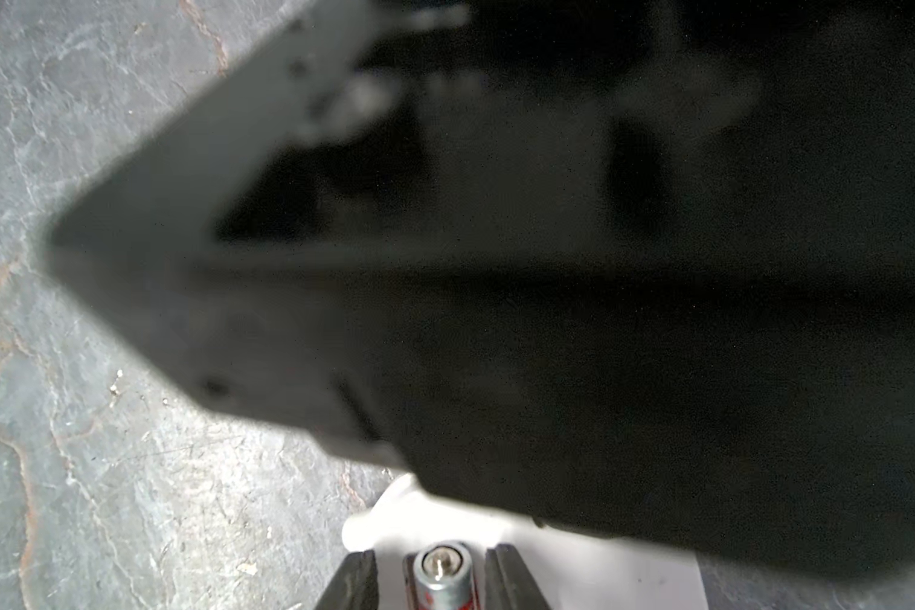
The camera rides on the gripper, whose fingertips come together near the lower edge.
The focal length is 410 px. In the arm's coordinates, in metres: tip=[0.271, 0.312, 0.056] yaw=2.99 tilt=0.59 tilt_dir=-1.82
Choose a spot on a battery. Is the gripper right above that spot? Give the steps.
Battery: at (446, 607)
Going straight down, the gripper lands at: (434, 582)
Error right in the image ≈ 0.003 m
Error up in the image ≈ -0.006 m
Image right, in the arm's axes = (cos(yaw), sin(yaw)) = (cos(2.99), sin(2.99)) = (-0.989, 0.151)
Image up, in the arm's axes = (-sin(yaw), cos(yaw)) = (-0.151, -0.989)
Move = error right · image right + error up · image up = 0.003 · (-0.989, 0.151) + (-0.006) · (-0.151, -0.989) = (-0.002, 0.006) m
New position = tip + move = (0.271, 0.312) + (-0.002, 0.006) = (0.269, 0.318) m
Distance to move = √((-0.002)² + 0.006²) = 0.006 m
Lined up (within 0.02 m)? 0.006 < 0.02, so yes
